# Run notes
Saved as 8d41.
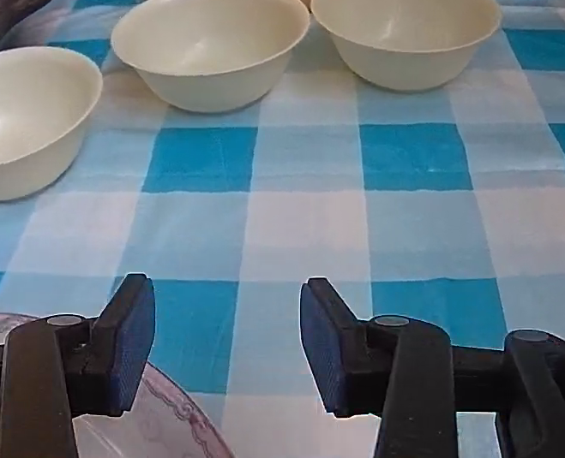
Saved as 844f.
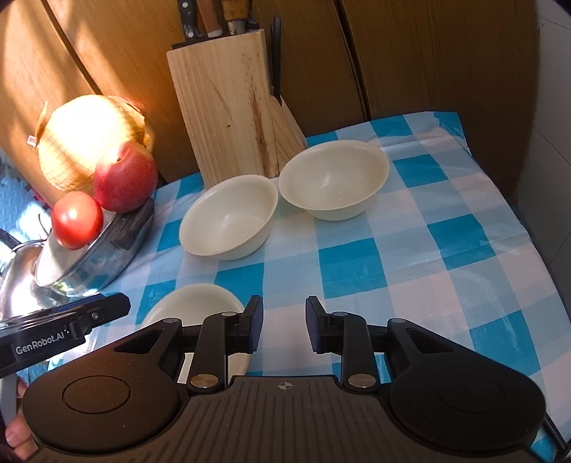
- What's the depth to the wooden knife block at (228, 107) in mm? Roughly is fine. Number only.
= 285
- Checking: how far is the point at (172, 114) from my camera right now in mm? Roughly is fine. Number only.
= 358
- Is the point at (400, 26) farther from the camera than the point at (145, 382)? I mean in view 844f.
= Yes
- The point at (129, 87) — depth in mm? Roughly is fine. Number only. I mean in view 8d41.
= 392
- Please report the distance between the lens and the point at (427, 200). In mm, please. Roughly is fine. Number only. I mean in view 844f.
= 254
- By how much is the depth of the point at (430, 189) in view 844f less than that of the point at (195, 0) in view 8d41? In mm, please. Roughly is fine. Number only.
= 131
